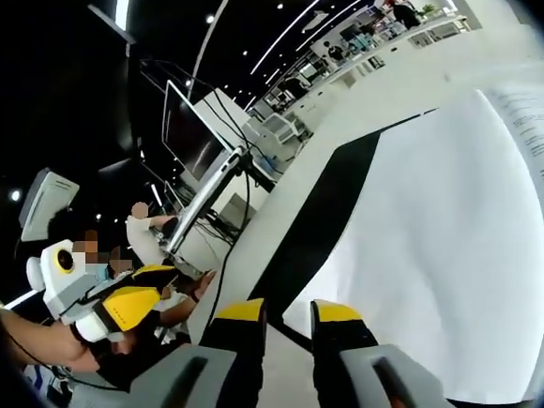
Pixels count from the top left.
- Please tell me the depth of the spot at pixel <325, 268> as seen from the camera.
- I'd say 6.8 in.
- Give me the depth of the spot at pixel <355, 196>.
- It's roughly 8.5 in from the lens.
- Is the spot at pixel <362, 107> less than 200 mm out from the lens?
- Nope.
